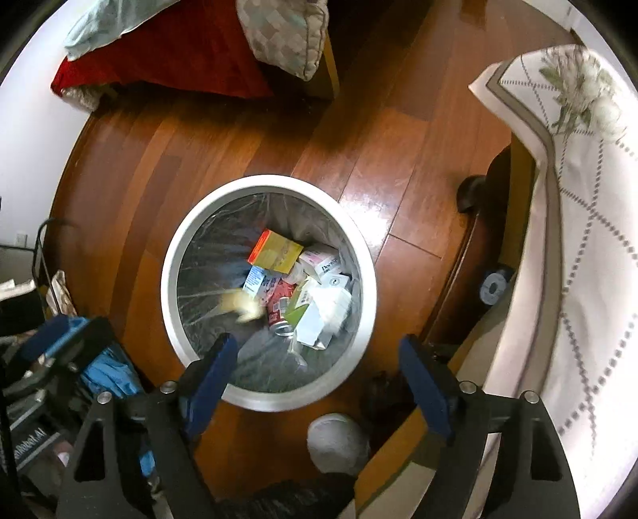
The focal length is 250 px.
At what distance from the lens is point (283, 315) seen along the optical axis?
407 mm

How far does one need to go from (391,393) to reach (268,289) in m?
0.31

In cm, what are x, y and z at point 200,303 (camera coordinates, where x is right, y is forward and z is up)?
(-16.1, 31.2, -4.5)

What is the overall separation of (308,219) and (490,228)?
0.34 meters

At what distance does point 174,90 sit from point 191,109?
22.3 cm

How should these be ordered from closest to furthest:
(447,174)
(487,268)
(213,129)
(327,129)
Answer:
(487,268), (447,174), (327,129), (213,129)

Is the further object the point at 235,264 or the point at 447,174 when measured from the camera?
the point at 447,174

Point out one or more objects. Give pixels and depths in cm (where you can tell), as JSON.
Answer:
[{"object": "white slipper", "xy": [335, 439], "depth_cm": 41.4}, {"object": "white crumpled wrapper", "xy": [333, 306], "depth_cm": 32.8}, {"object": "white patterned cloth", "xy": [578, 208]}]

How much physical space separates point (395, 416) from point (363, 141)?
602mm

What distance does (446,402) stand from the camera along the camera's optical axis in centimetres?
6.4

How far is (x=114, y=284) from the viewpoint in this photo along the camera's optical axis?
64.3 cm

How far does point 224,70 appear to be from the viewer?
15.00 inches

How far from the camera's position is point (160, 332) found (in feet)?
1.93

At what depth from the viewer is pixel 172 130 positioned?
62.4 cm

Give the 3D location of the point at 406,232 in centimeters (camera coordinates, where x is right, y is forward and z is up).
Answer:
(18.2, 47.7, 7.9)

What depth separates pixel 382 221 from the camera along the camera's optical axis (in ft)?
1.60

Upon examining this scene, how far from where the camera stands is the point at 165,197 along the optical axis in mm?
607

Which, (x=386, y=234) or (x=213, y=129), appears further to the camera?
(x=213, y=129)
